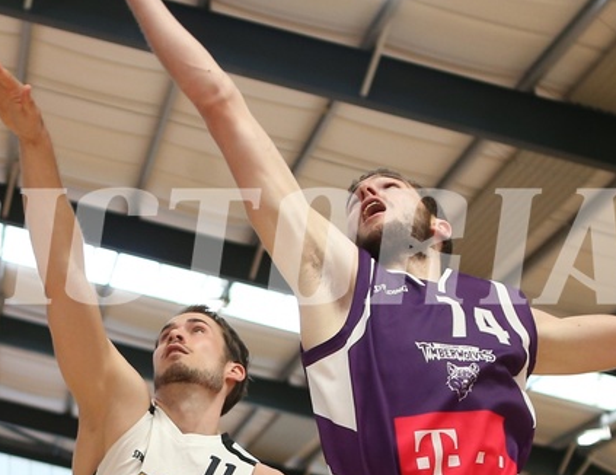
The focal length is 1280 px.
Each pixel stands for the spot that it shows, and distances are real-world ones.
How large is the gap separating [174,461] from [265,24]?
8.47m

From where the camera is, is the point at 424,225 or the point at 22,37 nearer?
the point at 424,225

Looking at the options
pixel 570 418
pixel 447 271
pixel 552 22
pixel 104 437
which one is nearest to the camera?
pixel 447 271

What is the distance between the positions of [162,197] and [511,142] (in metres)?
5.80

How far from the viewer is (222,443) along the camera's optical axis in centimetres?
473

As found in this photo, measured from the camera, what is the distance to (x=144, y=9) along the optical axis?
11.2 feet

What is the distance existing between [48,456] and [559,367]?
86.6ft

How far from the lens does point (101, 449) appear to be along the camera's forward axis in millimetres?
4486

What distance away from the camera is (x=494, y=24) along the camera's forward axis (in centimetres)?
1166

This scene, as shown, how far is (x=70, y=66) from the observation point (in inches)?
560

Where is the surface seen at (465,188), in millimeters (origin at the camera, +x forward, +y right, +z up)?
(14213, 1744, 541)

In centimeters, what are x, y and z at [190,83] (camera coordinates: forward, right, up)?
(333, -31, 40)

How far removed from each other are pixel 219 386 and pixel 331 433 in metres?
1.97

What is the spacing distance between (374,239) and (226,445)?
148 cm

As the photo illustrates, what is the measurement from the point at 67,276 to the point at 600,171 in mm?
9334

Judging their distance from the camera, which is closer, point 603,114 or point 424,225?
point 424,225

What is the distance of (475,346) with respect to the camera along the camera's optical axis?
3.13 meters

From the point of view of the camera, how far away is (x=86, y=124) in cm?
1534

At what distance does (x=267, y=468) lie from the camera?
4707 millimetres

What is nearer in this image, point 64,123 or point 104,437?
point 104,437

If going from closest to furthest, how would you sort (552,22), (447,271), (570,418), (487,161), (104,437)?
(447,271) < (104,437) < (552,22) < (487,161) < (570,418)

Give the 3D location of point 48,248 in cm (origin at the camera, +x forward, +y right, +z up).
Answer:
(437, -88, -4)

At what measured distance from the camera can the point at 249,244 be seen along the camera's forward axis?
17.1 m
